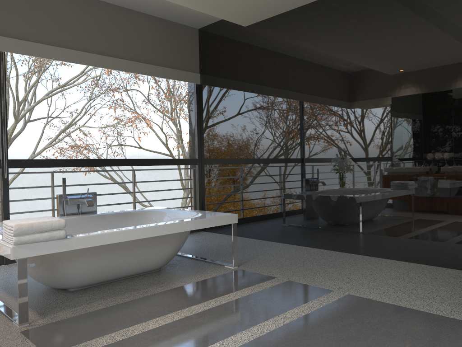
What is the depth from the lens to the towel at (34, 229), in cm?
262.8
